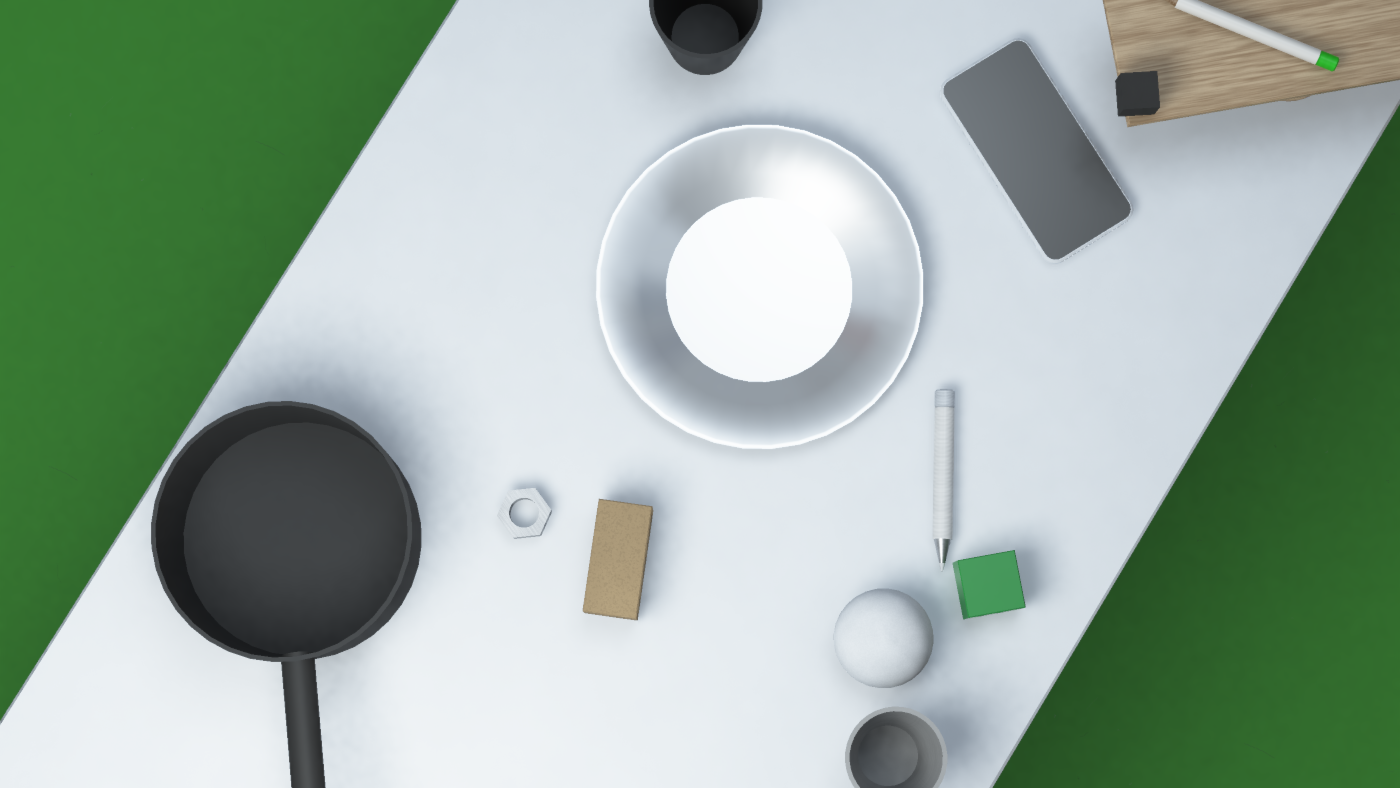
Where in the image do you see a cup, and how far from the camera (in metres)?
[896, 751], 1.973 metres

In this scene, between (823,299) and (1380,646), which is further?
(1380,646)

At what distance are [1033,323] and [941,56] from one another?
197 millimetres

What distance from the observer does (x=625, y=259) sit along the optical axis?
6.551 feet

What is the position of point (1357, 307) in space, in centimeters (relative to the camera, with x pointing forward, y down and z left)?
(270.2, -8.0, -60.9)

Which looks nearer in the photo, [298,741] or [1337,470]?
[298,741]

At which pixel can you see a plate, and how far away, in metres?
(759, 286), 2.006 metres

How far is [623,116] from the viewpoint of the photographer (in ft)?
6.635

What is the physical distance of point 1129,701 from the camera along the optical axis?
2.664m

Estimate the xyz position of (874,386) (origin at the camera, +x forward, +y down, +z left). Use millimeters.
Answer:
(1984, -5, -119)

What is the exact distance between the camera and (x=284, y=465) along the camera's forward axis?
1992 mm

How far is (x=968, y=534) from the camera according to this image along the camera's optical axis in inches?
78.46

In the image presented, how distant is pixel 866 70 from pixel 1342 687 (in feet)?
3.066

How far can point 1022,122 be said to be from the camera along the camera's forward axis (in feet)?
6.609

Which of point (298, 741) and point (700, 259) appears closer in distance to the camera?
point (298, 741)

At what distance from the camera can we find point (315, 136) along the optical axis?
2716 millimetres

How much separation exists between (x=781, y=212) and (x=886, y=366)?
130mm

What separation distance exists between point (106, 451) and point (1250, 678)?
1.069 metres

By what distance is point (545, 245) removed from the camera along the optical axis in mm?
2013
